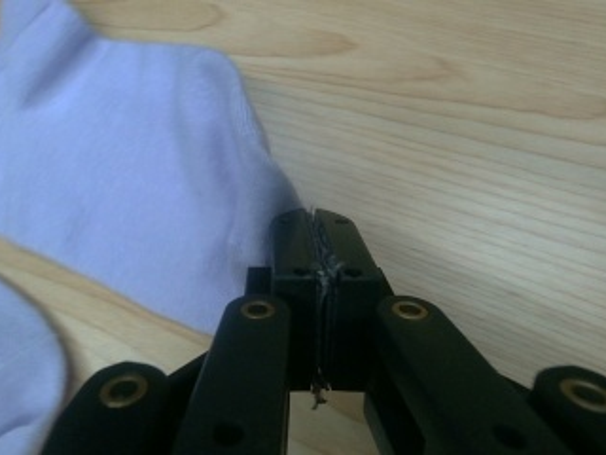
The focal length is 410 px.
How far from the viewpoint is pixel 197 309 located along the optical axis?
11.3 cm

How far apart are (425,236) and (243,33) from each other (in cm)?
9.7

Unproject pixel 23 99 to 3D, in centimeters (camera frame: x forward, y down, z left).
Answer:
(14.7, -4.9, 10.6)

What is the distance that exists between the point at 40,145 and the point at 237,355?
128 millimetres

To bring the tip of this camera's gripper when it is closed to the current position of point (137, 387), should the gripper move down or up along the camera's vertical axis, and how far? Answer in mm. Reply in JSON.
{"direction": "down", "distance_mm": 17}

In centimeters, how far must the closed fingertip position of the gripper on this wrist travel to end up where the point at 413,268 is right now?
3.5

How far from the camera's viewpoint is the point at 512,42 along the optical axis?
0.465ft

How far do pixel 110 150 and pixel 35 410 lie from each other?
85mm

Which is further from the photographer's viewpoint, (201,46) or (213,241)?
(201,46)

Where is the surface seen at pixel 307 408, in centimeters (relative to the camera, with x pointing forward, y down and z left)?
(11.3, 5.0, -0.1)

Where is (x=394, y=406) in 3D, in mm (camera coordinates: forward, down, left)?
(68, 29, -15)

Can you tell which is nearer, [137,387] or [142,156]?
[137,387]

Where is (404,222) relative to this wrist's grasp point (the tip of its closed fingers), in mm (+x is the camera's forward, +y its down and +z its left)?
(14, -8, -31)

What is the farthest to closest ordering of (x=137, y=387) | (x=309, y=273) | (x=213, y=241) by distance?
(x=213, y=241), (x=309, y=273), (x=137, y=387)

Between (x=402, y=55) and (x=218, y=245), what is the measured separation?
91 mm

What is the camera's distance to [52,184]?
13.7 cm

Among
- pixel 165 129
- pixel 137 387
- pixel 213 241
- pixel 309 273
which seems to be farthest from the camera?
pixel 165 129

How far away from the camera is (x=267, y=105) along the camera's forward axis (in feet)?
0.46

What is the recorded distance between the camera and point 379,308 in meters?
0.07

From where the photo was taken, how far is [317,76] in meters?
0.14

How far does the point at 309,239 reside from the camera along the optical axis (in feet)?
0.30

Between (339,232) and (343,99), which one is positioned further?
(343,99)

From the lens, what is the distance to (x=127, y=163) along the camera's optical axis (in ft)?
0.45

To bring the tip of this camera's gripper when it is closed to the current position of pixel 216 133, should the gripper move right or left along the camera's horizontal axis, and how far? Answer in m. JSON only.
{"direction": "left", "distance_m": 0.025}

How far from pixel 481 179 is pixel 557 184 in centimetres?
2.1

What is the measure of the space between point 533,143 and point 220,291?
104 mm

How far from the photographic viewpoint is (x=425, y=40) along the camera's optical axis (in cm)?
14.4
